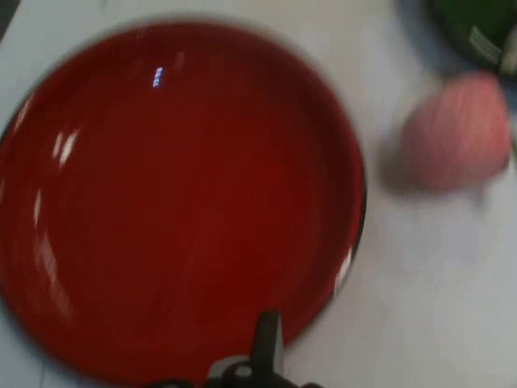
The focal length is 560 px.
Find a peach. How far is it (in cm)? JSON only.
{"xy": [457, 131], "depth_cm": 34.8}
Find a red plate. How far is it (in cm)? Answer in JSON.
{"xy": [179, 196], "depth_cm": 38.8}
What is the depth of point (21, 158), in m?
0.384
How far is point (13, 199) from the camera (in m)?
0.377
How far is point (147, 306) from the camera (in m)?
0.366
